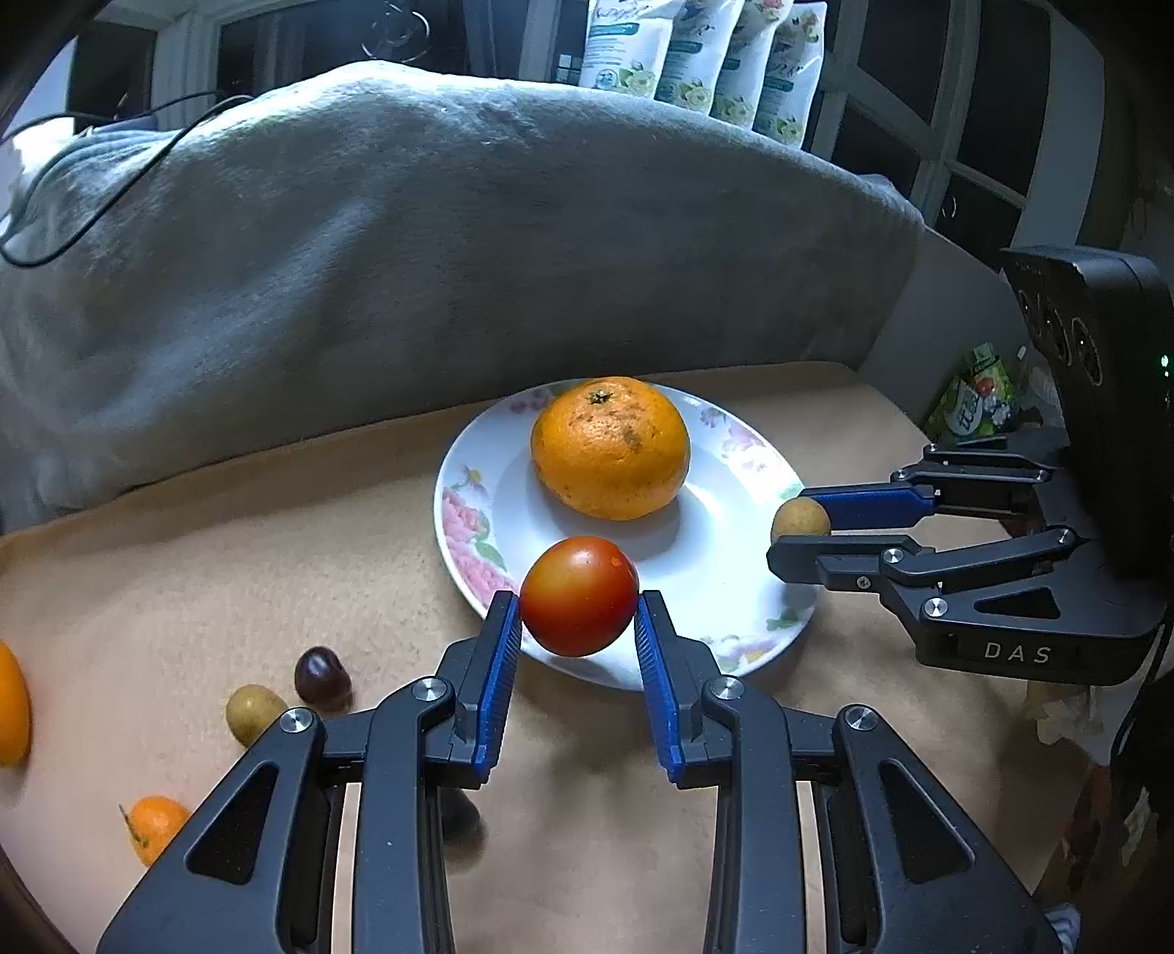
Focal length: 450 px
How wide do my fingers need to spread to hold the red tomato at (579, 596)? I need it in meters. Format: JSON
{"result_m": 0.033}
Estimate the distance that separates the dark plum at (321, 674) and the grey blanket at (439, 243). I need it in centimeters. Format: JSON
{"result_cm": 17.7}
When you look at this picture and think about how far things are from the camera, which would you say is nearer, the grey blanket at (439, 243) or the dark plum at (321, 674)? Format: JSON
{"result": "dark plum"}
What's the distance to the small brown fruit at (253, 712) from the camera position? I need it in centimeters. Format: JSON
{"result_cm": 11.2}
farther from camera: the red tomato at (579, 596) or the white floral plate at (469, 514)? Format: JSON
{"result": "white floral plate"}
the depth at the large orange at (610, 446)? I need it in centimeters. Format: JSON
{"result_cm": 18.0}
